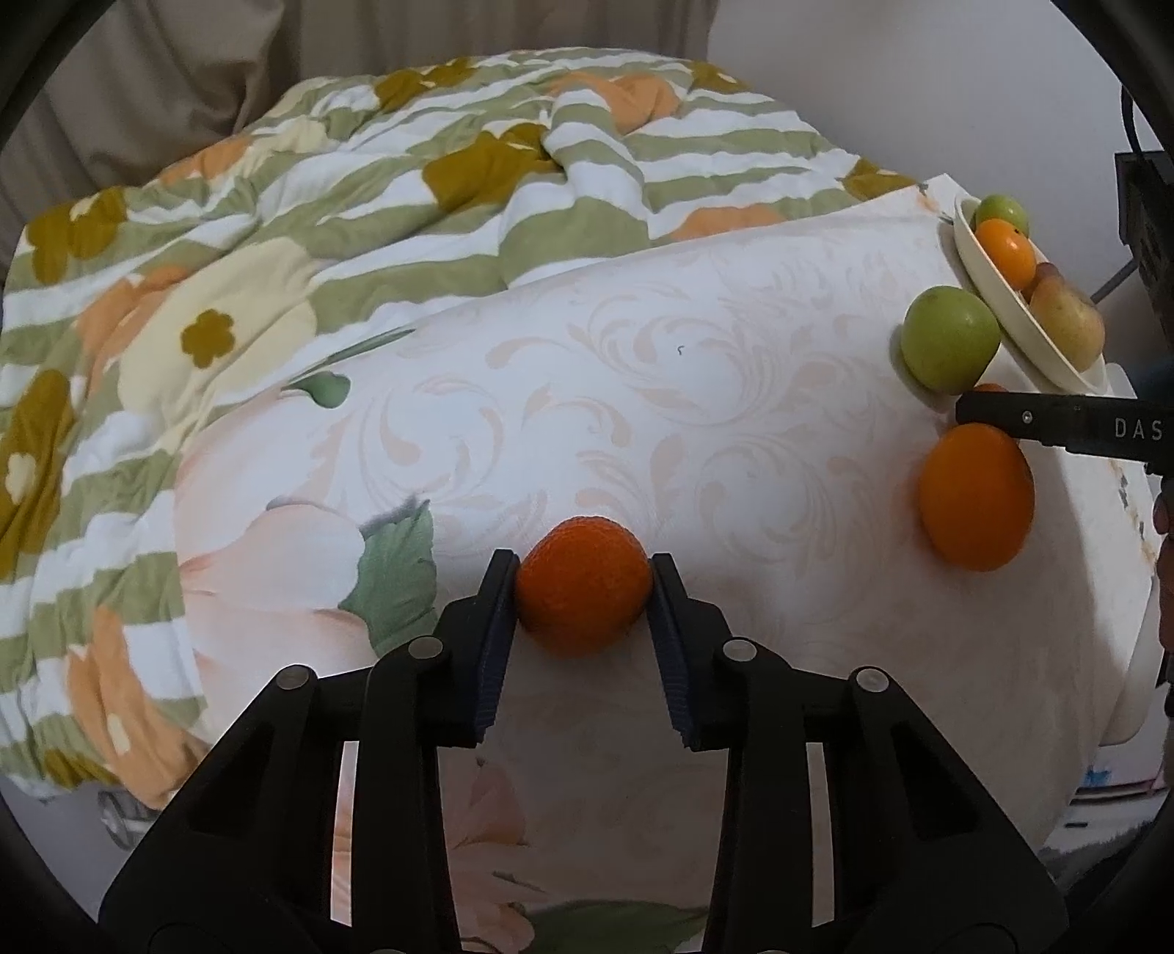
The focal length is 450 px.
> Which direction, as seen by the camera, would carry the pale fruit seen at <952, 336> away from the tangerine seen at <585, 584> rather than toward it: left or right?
right
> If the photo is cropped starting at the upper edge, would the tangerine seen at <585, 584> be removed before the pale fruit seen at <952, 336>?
no
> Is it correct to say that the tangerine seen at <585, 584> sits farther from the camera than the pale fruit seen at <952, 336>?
no
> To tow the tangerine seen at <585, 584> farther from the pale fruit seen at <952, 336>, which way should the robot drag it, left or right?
left
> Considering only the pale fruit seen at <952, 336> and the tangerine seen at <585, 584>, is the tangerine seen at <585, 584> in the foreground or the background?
the foreground
